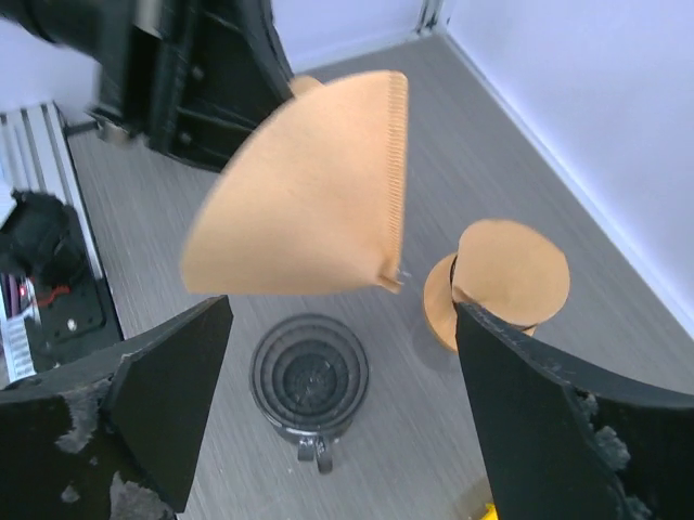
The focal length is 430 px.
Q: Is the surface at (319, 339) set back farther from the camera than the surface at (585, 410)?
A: Yep.
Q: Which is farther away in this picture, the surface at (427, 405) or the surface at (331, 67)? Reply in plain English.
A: That would be the surface at (331, 67).
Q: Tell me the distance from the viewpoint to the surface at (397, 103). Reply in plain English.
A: Somewhere near 17.7 centimeters.
